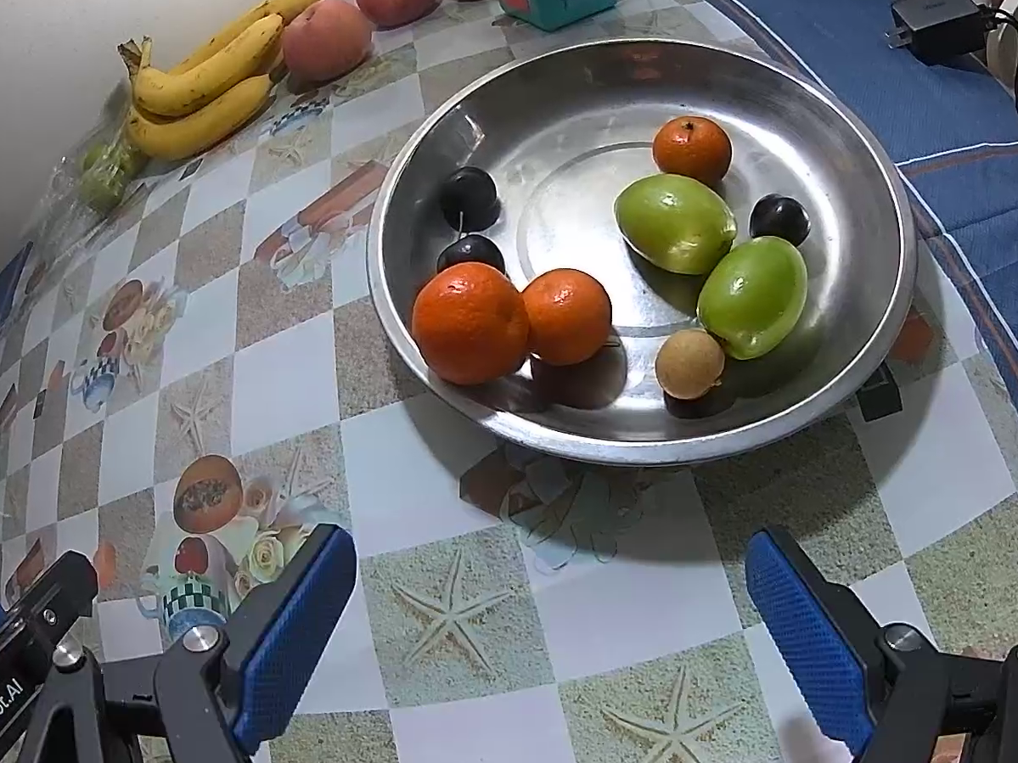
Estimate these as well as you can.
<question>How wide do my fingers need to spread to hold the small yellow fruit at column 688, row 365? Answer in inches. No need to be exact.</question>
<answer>1 inch</answer>
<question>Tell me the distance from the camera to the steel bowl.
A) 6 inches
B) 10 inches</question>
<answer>B</answer>
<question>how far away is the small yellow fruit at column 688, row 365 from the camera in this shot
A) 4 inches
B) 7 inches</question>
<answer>B</answer>
